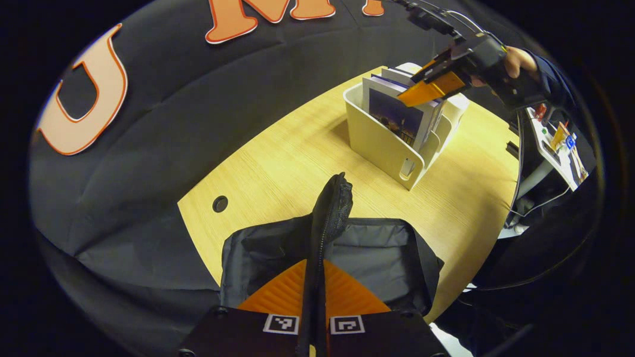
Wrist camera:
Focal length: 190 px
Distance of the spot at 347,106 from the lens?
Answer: 41.6 cm
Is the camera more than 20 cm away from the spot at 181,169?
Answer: yes
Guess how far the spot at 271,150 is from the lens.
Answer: 60.2 cm
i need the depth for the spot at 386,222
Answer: 40.4 cm
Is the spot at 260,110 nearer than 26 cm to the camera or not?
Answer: no
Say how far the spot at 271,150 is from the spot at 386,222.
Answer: 42.4 cm
